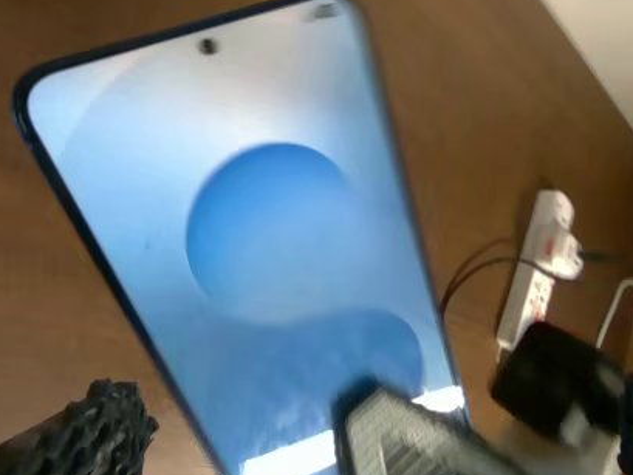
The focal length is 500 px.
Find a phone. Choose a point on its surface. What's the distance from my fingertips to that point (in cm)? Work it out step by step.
Where the fingertips would meet: pixel (383, 409), depth ≈ 9.5 cm
Phone: pixel (206, 129), depth ≈ 10.8 cm
Forward = object depth - fingertip depth = 10.8 - 9.5 = 1.3 cm
Right of the fingertips ≈ -3.8 cm
Down from the fingertips ≈ -5.6 cm
Straight-line distance = sqrt(forward^2 + right^2 + down^2) = sqrt(1.3^2 + (-3.8)^2 + (-5.6)^2) = 6.9 cm
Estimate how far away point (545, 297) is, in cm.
62.3
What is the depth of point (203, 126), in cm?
10.7
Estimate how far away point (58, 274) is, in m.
0.283
